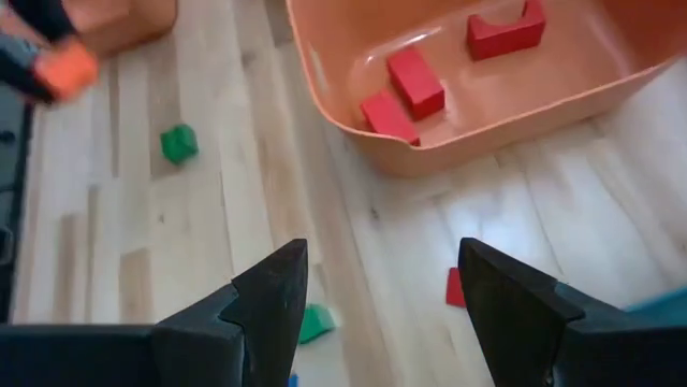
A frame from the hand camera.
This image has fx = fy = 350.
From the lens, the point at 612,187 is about 0.27 meters away.
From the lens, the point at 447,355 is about 0.26 meters away.
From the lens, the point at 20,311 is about 0.38 meters away.
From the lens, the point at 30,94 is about 0.21 meters away.
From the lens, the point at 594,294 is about 0.25 meters away.
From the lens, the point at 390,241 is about 0.30 meters away.
